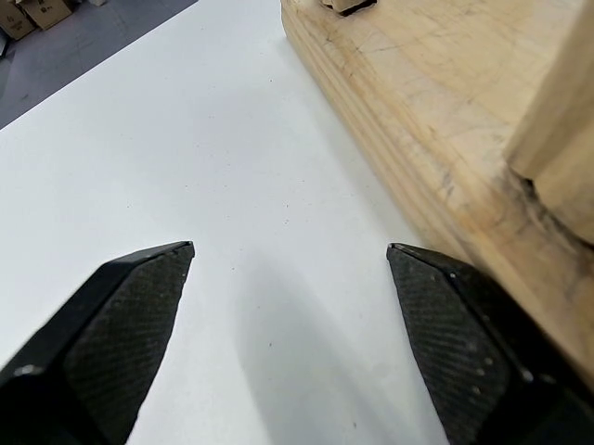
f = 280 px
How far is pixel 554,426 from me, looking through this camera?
Depth: 3.8 in.
